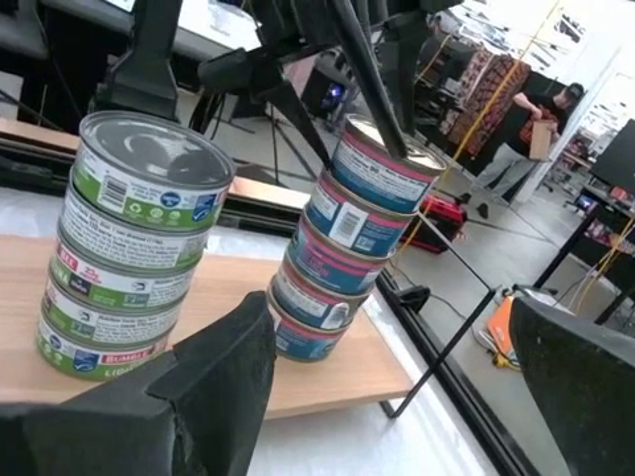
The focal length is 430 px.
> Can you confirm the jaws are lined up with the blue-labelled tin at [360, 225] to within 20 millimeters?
No.
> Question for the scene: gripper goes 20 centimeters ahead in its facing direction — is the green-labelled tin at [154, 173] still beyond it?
No.
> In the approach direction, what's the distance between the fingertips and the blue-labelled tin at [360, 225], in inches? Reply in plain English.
The fingertips would draw even with the blue-labelled tin at [360, 225] after a forward move of 8.3 inches.
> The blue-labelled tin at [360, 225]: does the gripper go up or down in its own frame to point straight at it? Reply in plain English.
For pointing at the blue-labelled tin at [360, 225], the required vertical shift in the tool frame is down.
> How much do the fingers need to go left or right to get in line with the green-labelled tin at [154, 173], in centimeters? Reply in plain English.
In the left-right direction, the green-labelled tin at [154, 173] is displaced from the claw by 12.0 centimeters left.
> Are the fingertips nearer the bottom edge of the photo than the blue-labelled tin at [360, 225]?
Yes.
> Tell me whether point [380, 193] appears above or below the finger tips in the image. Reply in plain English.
In the image, point [380, 193] is above the finger tips.
